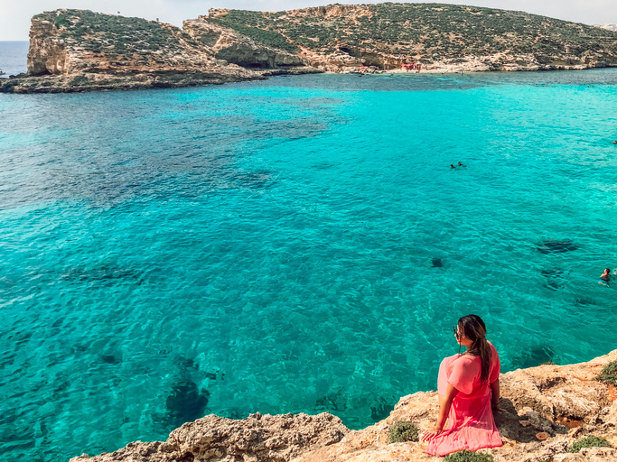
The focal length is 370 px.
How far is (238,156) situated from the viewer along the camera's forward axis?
34.8 m

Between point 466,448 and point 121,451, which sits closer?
point 466,448

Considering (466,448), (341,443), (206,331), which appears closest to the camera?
(466,448)

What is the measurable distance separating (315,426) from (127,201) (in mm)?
22233

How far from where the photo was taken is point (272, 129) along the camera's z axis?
144ft

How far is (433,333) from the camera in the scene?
1410 centimetres

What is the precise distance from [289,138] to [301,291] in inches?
1045

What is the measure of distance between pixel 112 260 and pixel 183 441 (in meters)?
13.6

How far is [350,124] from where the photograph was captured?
4589 cm

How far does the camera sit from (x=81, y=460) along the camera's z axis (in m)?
8.37

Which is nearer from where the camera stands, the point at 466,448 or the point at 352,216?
the point at 466,448

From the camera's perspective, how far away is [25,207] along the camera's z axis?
2488 cm

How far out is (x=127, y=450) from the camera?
8375 mm

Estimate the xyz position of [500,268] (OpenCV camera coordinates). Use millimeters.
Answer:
(9137, 1778, 17671)

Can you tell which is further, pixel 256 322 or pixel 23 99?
pixel 23 99

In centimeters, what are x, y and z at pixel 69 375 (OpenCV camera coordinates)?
(-827, 501, 1291)

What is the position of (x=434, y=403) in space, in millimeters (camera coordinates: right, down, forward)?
(2689, 3677, 7917)

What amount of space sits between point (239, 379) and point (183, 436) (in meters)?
4.63

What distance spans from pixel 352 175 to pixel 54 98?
57.8 metres

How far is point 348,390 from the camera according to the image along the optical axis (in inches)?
482

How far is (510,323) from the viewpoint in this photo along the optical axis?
47.6 feet

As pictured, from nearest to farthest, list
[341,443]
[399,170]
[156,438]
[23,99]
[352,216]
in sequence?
[341,443] < [156,438] < [352,216] < [399,170] < [23,99]

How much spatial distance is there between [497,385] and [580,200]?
2268 cm
